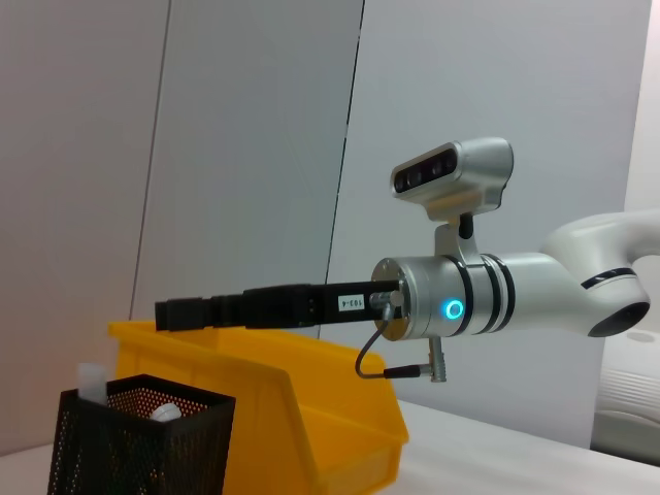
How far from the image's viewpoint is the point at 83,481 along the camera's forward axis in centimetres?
33.8

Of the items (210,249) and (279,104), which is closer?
(210,249)

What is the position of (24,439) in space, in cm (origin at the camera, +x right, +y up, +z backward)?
(-25.6, -16.3, -54.4)

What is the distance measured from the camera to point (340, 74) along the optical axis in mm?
947

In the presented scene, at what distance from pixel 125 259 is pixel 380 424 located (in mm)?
291

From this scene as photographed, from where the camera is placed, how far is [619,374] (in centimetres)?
265.6

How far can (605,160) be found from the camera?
840 mm

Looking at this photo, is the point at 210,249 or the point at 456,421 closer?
the point at 210,249

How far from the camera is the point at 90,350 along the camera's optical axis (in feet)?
1.947

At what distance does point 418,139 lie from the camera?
3.084 feet

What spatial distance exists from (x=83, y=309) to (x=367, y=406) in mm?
274

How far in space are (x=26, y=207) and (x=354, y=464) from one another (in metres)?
0.332

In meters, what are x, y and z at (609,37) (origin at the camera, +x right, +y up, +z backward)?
(0.384, 0.285, -0.850)

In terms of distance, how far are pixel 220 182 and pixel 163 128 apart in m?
0.107

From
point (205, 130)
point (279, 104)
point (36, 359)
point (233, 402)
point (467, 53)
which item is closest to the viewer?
point (233, 402)

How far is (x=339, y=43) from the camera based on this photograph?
937 mm

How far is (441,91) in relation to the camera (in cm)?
93.1
